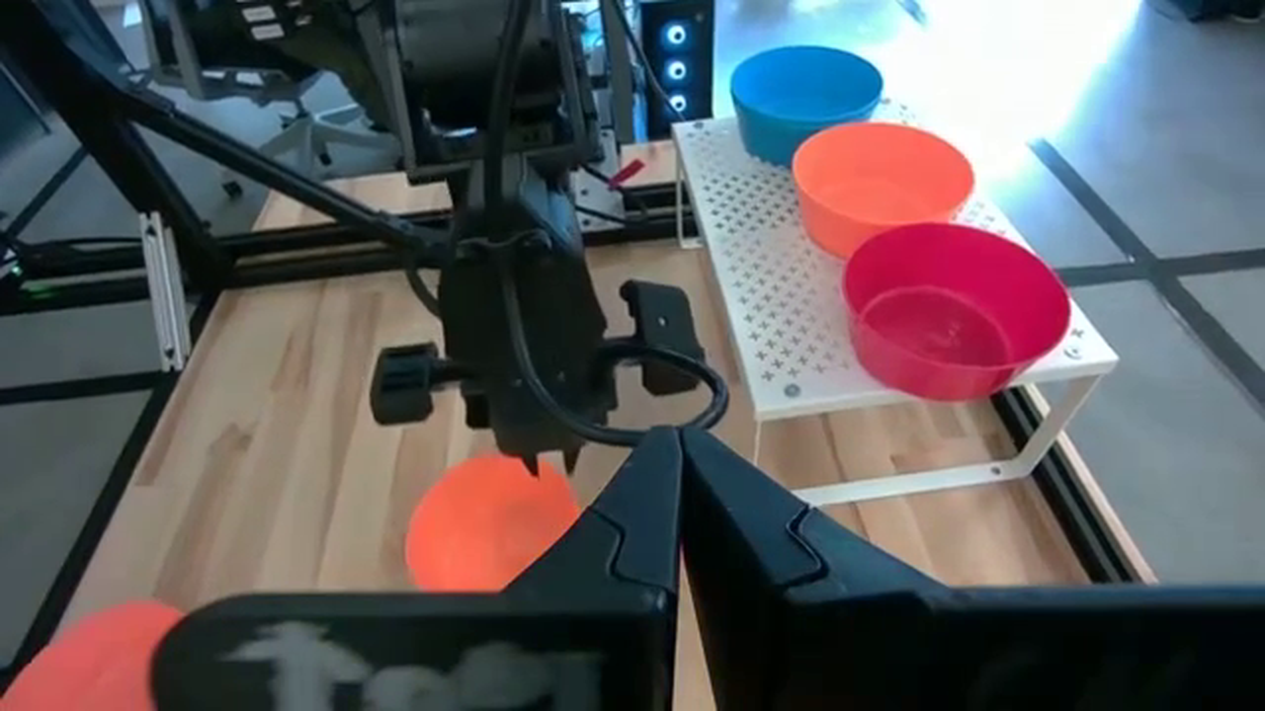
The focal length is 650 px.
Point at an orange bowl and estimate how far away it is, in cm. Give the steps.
Location: (884, 176)
Endpoints: (801, 206), (955, 150)
Span in the image = √((955 - 801)² + (206 - 150)²) = 164 px
Physical span ≈ 11.6 cm
Depth = focal length × physical span / span in the image = 650 × 11.6 / 164 = 46.0 cm
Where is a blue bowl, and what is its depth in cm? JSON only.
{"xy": [805, 89], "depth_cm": 55.4}
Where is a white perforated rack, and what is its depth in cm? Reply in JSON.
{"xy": [779, 277], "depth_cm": 44.2}
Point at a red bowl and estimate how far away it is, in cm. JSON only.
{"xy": [959, 305], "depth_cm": 40.4}
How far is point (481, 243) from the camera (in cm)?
23.2
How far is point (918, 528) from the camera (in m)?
0.458
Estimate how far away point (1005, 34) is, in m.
2.696
